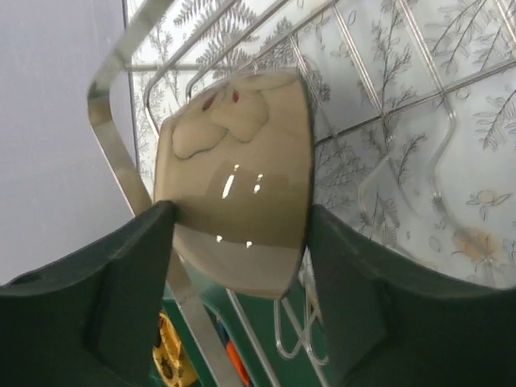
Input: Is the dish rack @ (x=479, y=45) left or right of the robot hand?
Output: The answer is right.
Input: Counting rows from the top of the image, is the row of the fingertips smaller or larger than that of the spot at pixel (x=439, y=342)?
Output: The row number is smaller for the fingertips.
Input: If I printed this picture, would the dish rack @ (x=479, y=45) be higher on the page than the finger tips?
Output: Yes.
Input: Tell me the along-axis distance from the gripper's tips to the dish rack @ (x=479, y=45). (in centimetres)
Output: Approx. 6.8 cm.
